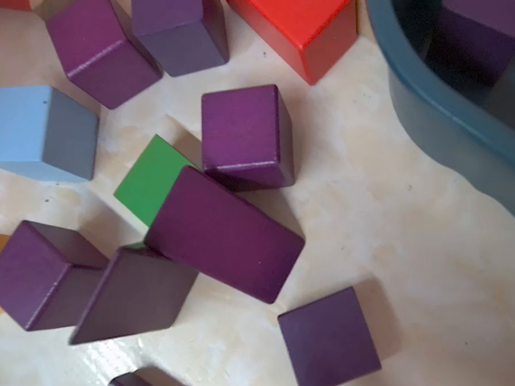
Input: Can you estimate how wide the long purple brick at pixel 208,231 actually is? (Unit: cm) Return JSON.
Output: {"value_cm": 3}
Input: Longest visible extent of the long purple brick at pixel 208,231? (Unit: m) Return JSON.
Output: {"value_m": 0.06}
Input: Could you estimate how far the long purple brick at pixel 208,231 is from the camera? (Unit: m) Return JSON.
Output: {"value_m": 0.14}
